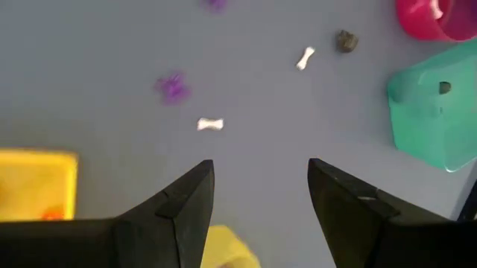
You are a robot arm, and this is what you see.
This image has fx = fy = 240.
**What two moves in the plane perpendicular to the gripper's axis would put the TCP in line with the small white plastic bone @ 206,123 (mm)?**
left: 43 mm, down: 20 mm

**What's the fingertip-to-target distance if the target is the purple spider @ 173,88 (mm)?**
150 mm

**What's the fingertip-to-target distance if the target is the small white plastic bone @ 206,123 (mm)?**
141 mm

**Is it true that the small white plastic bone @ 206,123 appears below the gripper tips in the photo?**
no

